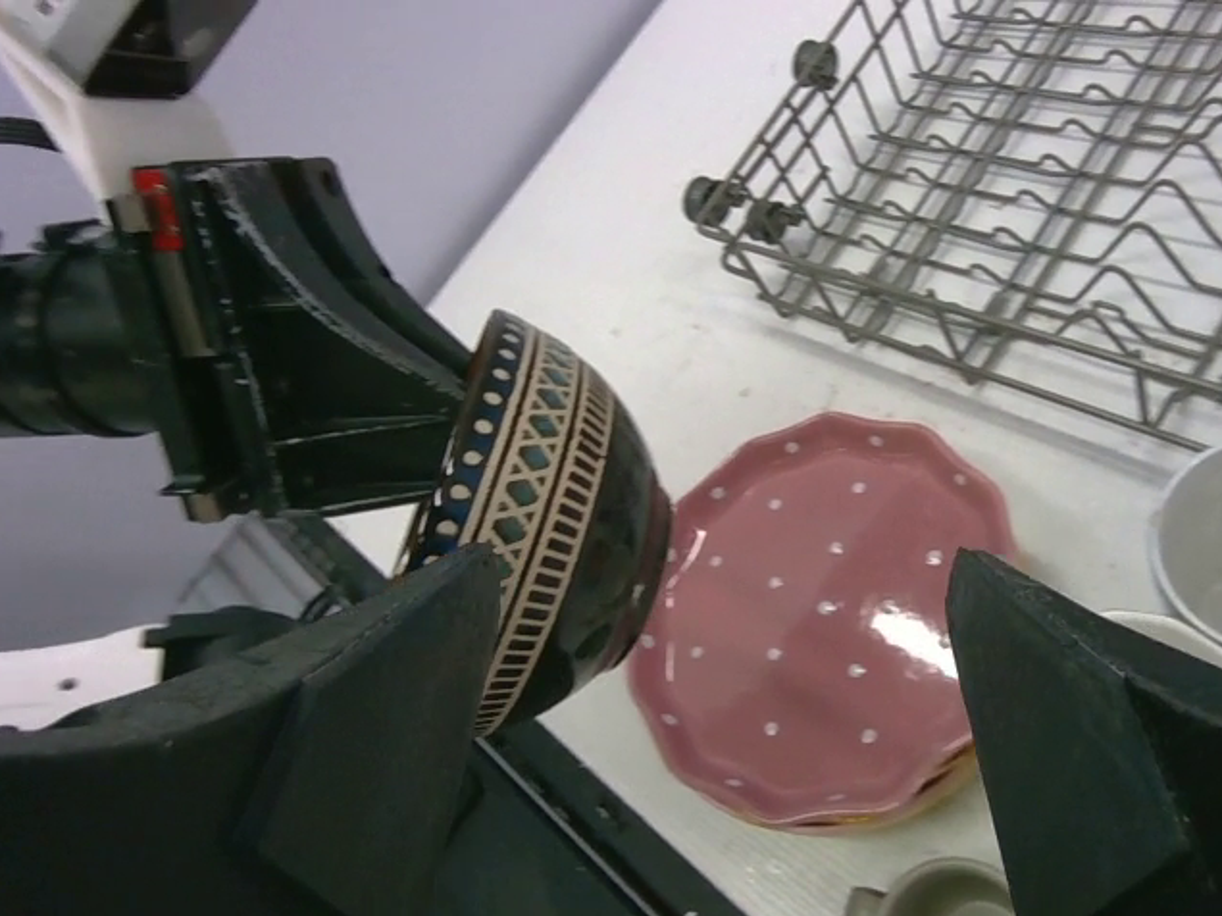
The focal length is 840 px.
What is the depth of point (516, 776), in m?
0.49
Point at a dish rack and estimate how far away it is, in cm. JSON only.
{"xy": [1184, 212], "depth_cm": 46.5}
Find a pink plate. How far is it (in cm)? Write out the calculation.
Location: (793, 662)
Opposite edges: (769, 825), (866, 421)
Size in the image = √((866 − 769)² + (825 − 421)²) = 415 px
True size ≈ 19.5 cm
Depth = focal length × true size / size in the image = 840 × 19.5 / 415 = 39.5 cm
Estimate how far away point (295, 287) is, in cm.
22.6
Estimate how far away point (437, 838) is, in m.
0.12
